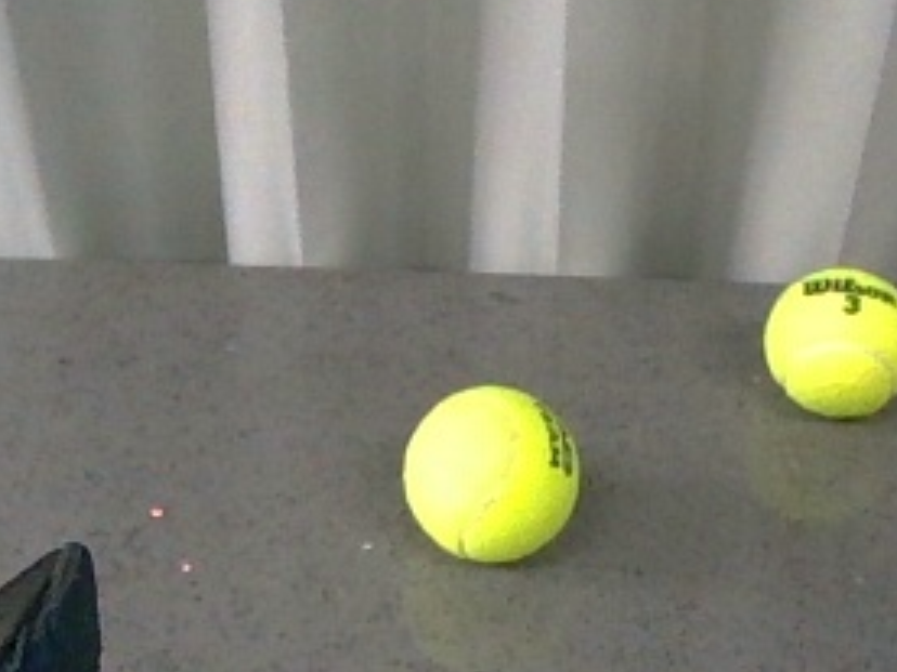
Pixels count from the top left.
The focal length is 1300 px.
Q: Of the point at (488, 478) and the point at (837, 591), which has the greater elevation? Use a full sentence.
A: The one that's higher is the point at (488, 478).
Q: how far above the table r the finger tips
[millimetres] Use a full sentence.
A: The tool tip's height over the table is 270 millimetres.
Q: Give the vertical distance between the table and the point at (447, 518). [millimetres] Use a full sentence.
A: Relative to the table, the height of the point at (447, 518) is 30 millimetres.
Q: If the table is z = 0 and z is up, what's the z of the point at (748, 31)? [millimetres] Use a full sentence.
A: Relative to the table, the height of the point at (748, 31) is 136 millimetres.
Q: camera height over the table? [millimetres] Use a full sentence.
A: The lens's height over the table is 340 millimetres.
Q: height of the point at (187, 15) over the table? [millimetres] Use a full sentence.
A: The point at (187, 15) is 131 millimetres above the table.
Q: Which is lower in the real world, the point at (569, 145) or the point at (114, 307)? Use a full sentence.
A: Of the point at (569, 145) and the point at (114, 307), the point at (114, 307) is lower.
